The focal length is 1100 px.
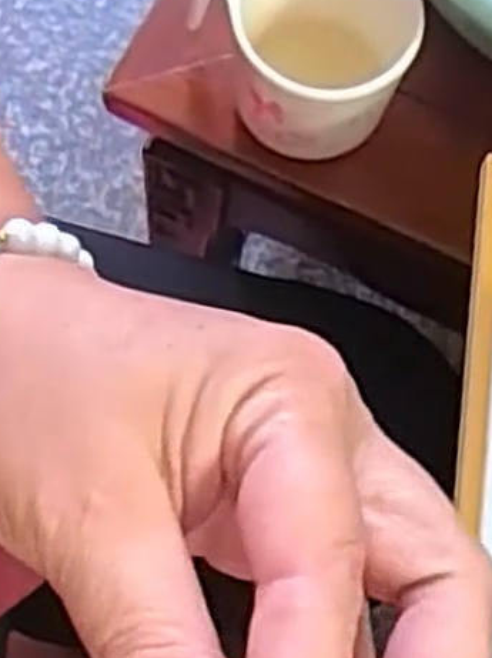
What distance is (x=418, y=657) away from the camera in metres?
0.200

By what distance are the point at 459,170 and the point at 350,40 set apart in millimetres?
79

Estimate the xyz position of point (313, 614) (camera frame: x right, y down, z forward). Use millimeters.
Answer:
(11, 47, 183)

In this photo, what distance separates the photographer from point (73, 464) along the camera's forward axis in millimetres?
199

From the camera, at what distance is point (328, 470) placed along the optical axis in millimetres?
197

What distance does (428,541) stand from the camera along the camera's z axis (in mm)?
211

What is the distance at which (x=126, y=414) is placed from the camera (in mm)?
203

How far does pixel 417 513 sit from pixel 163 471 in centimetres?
5.1

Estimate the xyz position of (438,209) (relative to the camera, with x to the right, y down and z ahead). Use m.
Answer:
(0.088, -0.055, 0.510)

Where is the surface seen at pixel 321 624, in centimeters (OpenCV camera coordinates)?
(1.2, 4.9, 18.3)

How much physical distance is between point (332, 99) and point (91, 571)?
292 millimetres

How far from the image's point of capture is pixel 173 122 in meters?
0.525

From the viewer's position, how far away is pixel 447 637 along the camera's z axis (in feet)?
0.663

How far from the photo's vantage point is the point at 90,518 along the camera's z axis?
19.5 cm

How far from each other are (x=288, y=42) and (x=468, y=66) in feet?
0.277

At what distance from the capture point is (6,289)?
22.8 centimetres
